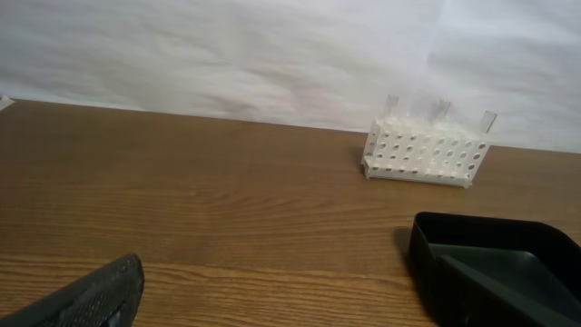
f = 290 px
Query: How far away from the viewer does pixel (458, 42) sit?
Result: around 55.3cm
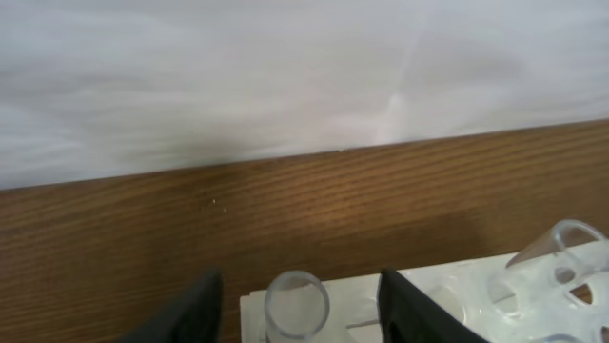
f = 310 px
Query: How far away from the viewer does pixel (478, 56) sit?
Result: around 23.3cm
